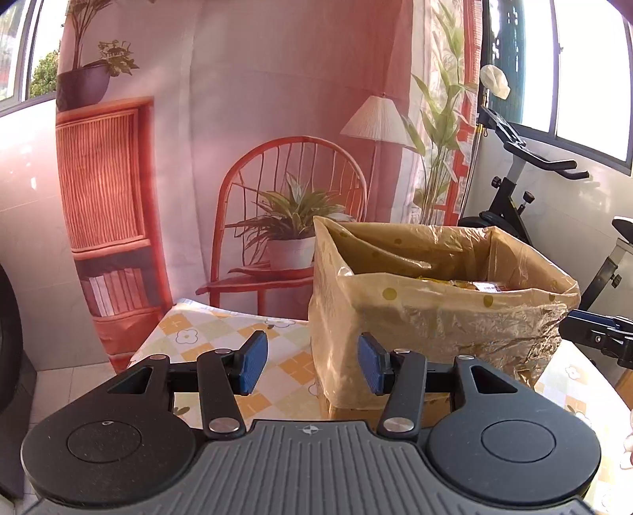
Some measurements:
Q: Does the yellowish plastic bag @ (435, 313) lie farther from the camera than the exercise bike @ (506, 202)? (Y/N)
A: N
Q: camera to the checked tablecloth @ (237, 329) distance pls
Answer in cm. Digits only.
A: 50.1
Q: What is the distance between the camera and the red chair @ (269, 285) (cm)? Digits only.
A: 75.4
Q: Determine whether point (376, 21) is positioned farther from the camera than point (188, 414). (Y/N)
A: Y
Q: How far from the checked tablecloth @ (237, 329) is point (281, 398) (cm)? Digits only.
A: 16.8
Q: Say how far the yellowish plastic bag @ (435, 313) is from the exercise bike @ (506, 202). Answer in cm. Digits only.
A: 117.5
